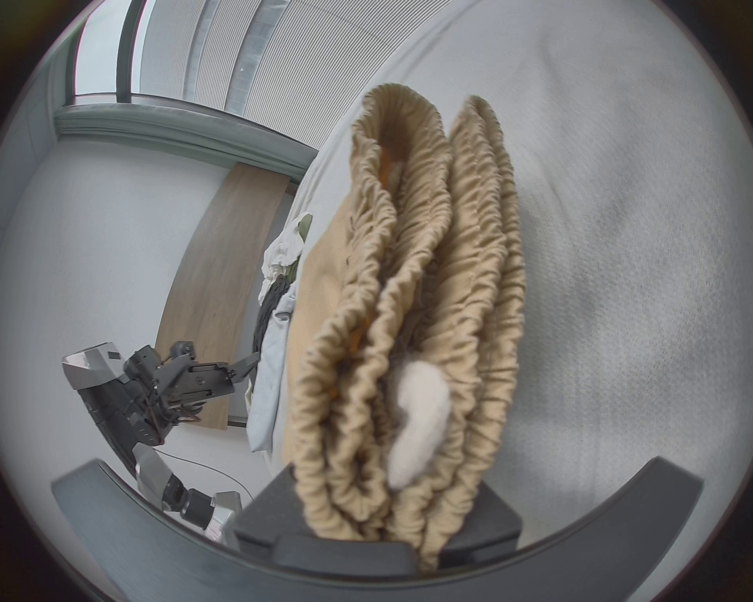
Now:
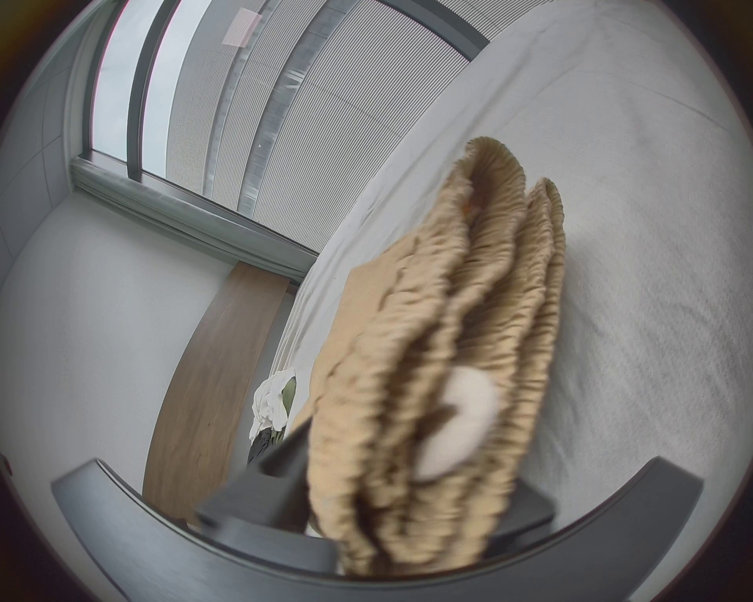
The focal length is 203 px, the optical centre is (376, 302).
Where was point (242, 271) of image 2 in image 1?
[241, 171]
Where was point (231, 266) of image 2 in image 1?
[228, 169]
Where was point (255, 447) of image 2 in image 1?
[265, 304]
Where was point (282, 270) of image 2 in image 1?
[281, 167]
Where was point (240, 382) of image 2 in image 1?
[245, 271]
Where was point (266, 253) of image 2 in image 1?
[265, 149]
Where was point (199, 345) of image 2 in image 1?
[201, 241]
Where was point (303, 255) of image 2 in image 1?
[303, 150]
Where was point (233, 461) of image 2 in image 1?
[240, 350]
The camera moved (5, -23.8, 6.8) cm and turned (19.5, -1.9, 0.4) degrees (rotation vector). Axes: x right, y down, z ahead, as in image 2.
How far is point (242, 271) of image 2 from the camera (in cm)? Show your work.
In image 1: (241, 171)
Lens distortion: too large to triangulate
Estimated depth ≈ 119.7 cm
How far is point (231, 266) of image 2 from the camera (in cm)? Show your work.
In image 1: (228, 169)
Lens distortion: too large to triangulate
Estimated depth ≈ 122.9 cm
